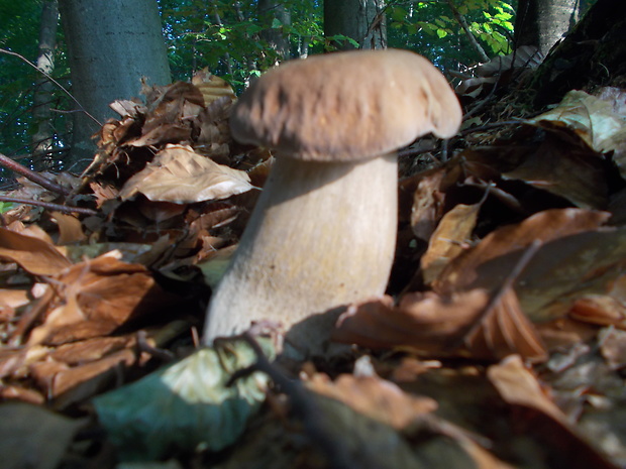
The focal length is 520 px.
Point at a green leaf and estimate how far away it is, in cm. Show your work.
Pixel: (185, 403)
Opposite edges: (108, 434), (272, 357)
Size in pixels = sqrt((272 - 108)^2 + (434 - 357)^2) = 181 px
Physical size: about 5.4 cm
Depth = focal length * physical size / size in pixels = 520 * 5.4 / 181 = 15.5 cm
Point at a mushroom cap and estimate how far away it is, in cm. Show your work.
Pixel: (345, 106)
Opposite edges: (230, 118), (454, 96)
Size in pixels = sqrt((454 - 230)^2 + (118 - 96)^2) = 225 px
Physical size: about 7.4 cm
Depth = focal length * physical size / size in pixels = 520 * 7.4 / 225 = 17.1 cm
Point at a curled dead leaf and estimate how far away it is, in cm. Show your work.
Pixel: (444, 325)
Opposite edges: (337, 321), (535, 333)
Size in pixels = sqrt((535 - 337)^2 + (333 - 321)^2) = 198 px
Physical size: about 6.0 cm
Depth = focal length * physical size / size in pixels = 520 * 6.0 / 198 = 15.8 cm
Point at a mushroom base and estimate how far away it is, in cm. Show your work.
Pixel: (309, 247)
Opposite edges: (210, 342), (396, 158)
Size in pixels = sqrt((396 - 210)^2 + (342 - 158)^2) = 262 px
Physical size: about 10.0 cm
Depth = focal length * physical size / size in pixels = 520 * 10.0 / 262 = 19.8 cm
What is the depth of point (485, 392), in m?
0.152
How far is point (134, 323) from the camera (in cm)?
22.3
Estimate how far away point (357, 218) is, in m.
0.199
